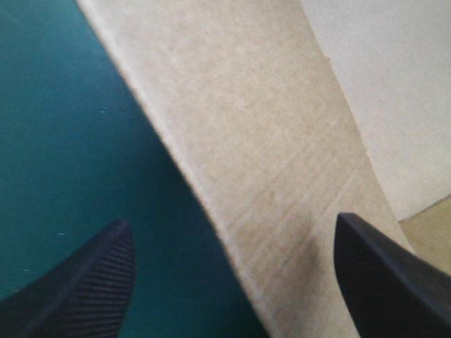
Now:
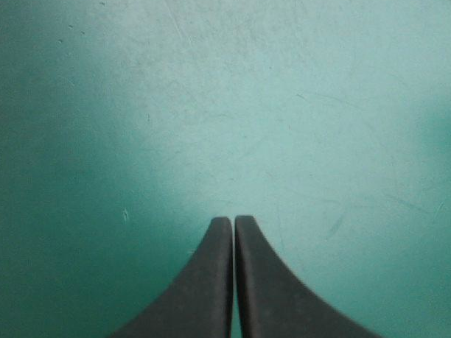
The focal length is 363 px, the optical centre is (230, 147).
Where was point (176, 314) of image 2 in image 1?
on the gripper
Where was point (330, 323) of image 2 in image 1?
on the gripper
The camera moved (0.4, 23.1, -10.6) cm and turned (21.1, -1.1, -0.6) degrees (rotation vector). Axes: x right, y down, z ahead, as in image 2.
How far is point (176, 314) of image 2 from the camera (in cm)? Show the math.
Same point in image 1: it moves with the camera, so can't triangulate
Estimated depth ~ 6.7 cm
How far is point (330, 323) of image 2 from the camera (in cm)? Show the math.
Same point in image 1: it moves with the camera, so can't triangulate
Estimated depth ~ 6.2 cm
